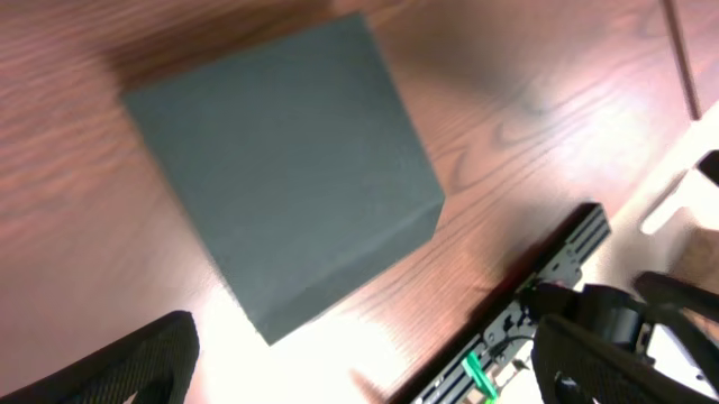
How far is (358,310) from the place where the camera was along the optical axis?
421mm

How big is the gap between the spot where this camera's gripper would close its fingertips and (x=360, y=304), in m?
0.337

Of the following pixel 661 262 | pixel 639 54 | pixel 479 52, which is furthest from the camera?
pixel 661 262

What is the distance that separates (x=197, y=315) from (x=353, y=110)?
0.793 feet

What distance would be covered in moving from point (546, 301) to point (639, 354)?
0.115 m

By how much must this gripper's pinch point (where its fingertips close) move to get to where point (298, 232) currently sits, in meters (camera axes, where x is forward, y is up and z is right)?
(0.196, 0.009, -0.050)

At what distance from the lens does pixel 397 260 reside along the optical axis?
14.00 inches

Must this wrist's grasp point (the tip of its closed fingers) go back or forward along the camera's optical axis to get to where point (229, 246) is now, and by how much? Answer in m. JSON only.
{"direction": "forward", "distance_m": 0.174}

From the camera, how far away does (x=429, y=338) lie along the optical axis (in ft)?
1.532

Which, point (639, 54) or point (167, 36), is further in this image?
point (639, 54)

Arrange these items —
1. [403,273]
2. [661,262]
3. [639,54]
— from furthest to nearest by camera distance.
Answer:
[661,262] > [639,54] > [403,273]

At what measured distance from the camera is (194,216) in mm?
259

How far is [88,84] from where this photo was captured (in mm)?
298

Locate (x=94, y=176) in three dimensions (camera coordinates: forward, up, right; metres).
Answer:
(0.304, 0.022, -0.225)

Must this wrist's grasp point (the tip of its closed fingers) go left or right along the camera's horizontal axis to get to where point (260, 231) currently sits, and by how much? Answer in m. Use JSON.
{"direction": "left", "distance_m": 0.077}

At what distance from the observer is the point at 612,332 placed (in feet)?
1.247

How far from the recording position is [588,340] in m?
0.075

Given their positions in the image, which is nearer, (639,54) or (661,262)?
(639,54)

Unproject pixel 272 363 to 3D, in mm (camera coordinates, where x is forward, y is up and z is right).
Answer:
(380, -168, -94)

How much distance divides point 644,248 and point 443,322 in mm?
462

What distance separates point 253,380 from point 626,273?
0.646 m

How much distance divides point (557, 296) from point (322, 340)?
29.9 cm

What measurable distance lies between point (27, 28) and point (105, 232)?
0.168 m

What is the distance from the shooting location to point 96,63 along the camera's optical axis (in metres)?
0.300

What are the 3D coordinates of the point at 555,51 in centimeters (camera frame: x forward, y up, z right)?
(53.4, 22.4, 28.5)

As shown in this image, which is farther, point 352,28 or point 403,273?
point 403,273

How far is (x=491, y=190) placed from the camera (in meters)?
0.497
